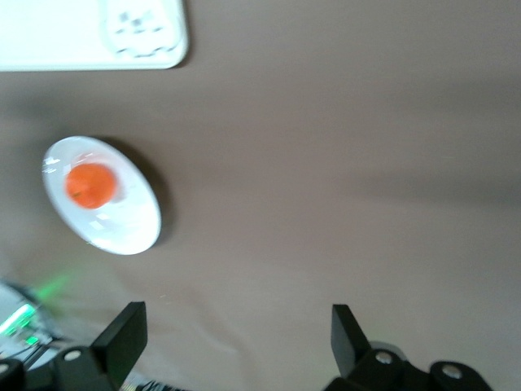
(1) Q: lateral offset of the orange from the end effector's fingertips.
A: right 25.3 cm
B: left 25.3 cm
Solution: B: left 25.3 cm
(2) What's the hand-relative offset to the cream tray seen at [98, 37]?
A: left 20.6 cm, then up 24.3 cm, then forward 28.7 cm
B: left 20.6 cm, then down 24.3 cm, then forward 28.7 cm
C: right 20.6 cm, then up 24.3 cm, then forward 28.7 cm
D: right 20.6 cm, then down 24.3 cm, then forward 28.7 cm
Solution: A: left 20.6 cm, then up 24.3 cm, then forward 28.7 cm
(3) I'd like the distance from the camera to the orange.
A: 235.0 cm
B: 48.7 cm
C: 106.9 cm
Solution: B: 48.7 cm
